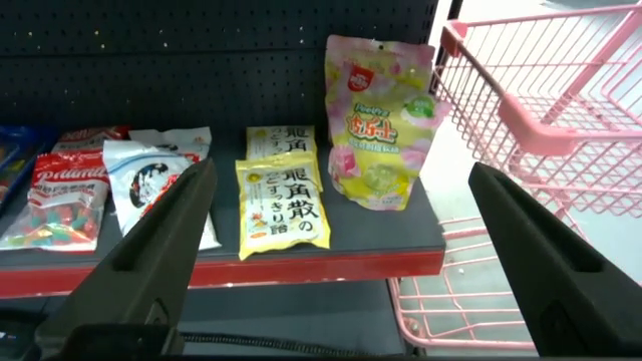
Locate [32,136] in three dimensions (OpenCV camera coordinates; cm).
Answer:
(-50.0, -8.3, 57.4)

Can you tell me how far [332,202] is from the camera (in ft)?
1.72

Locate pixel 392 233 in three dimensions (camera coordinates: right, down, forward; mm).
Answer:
(107, 71, 485)

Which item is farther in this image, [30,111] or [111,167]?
[30,111]

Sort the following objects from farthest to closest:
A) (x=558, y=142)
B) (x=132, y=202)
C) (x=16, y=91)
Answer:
1. (x=16, y=91)
2. (x=132, y=202)
3. (x=558, y=142)

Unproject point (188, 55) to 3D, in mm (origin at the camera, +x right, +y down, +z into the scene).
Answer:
(-209, -205, 524)

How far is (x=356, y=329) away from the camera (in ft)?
2.47

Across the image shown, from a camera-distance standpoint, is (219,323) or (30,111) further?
(219,323)

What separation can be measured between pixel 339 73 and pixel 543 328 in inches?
17.43

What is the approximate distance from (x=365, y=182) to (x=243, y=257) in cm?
20.2

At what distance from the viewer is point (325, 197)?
0.53 metres

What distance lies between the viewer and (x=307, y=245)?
18.03 inches

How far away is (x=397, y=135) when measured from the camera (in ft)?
1.42

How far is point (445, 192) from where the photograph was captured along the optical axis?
110.4cm

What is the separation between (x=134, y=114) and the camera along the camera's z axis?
594mm

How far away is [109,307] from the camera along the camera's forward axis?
7.0 cm

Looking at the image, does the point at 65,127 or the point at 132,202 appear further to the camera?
the point at 65,127

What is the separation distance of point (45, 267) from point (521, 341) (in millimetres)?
922

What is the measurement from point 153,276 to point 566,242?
0.348 feet

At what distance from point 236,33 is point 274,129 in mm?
173

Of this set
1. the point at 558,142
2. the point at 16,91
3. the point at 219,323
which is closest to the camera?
the point at 558,142

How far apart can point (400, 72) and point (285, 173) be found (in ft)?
0.78

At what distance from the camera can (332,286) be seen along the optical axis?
0.81 metres
